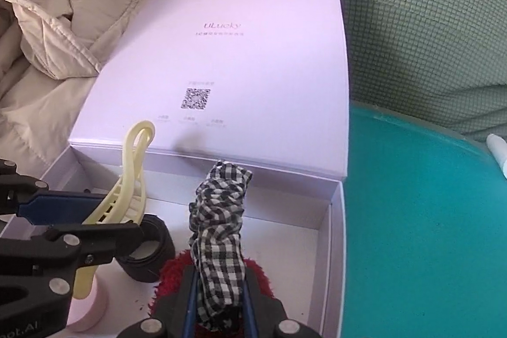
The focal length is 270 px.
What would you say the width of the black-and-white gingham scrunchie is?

I'd say 23 mm.

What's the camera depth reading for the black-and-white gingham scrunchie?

Its depth is about 126 mm.

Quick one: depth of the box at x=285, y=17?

Around 199 mm.

